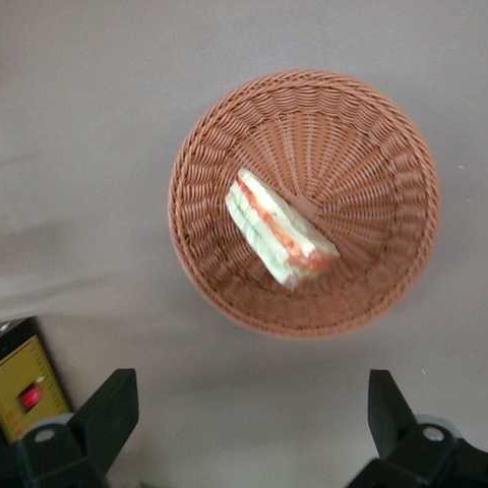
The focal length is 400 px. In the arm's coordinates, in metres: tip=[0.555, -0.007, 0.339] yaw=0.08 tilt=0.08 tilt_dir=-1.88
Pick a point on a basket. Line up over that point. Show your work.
Basket: at (394, 132)
Going straight down, the gripper lands at: (277, 251)
Error right in the image ≈ 0.121 m
Error up in the image ≈ 0.109 m
Image right, in the arm's axes = (cos(yaw), sin(yaw)) = (cos(0.08), sin(0.08)) = (0.997, 0.080)
Image up, in the arm's axes = (-sin(yaw), cos(yaw)) = (-0.080, 0.997)
Move = error right · image right + error up · image up = 0.121 · (0.997, 0.080) + 0.109 · (-0.080, 0.997) = (0.112, 0.118) m
Goal = tip + move = (0.555, -0.007) + (0.112, 0.118) = (0.667, 0.111) m
Distance to move = √(0.112² + 0.118²) = 0.163 m
Already lined up (within 0.02 m)? 0.163 ≥ 0.02, so no
